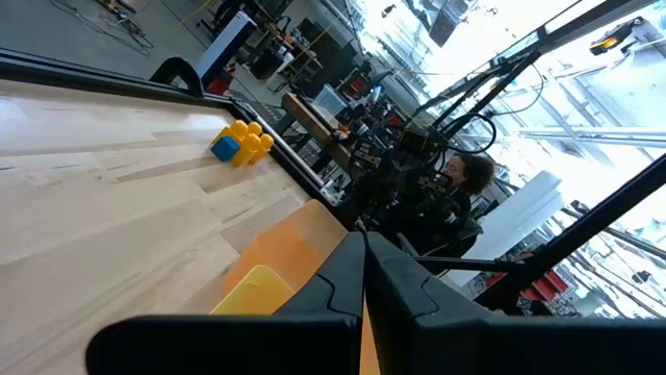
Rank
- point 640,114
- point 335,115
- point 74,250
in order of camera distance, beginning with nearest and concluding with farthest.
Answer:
point 74,250, point 335,115, point 640,114

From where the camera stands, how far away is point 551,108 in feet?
13.701

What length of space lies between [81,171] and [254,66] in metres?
4.828

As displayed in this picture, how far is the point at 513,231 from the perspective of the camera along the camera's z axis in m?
4.363

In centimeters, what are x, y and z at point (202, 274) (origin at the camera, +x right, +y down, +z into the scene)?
(-13.1, 8.3, 33.3)

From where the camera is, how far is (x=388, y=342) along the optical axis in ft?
0.251

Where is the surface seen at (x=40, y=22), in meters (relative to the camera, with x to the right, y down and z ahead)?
(-1.972, -1.124, 2.237)

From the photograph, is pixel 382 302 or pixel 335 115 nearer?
pixel 382 302

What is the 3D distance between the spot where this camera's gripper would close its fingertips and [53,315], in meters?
0.221

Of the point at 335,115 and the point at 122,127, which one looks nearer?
the point at 122,127

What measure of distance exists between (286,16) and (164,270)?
512.6 centimetres

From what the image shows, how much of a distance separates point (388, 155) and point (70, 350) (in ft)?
1.612

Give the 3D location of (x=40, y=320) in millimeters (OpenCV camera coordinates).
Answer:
(-179, 79, 203)

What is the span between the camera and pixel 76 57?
2.262 metres

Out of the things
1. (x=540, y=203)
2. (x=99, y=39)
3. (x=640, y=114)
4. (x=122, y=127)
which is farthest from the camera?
(x=540, y=203)

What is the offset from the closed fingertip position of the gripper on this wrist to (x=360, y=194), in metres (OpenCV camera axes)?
(0.047, -0.011, 0.650)

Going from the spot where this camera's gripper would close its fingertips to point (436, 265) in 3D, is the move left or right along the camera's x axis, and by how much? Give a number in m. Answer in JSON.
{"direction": "right", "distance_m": 0.211}

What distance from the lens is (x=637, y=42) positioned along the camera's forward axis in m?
2.827

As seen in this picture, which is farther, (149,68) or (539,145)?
(539,145)

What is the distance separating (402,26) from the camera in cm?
458.0

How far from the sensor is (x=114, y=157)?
0.358 m

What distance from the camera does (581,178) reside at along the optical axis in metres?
4.189

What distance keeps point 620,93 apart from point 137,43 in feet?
15.816

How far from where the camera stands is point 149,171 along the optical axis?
0.386m

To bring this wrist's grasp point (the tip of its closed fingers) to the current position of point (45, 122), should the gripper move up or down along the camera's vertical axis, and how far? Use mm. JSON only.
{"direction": "up", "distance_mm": 84}

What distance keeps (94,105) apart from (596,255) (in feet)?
16.284

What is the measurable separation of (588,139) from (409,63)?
7.836ft
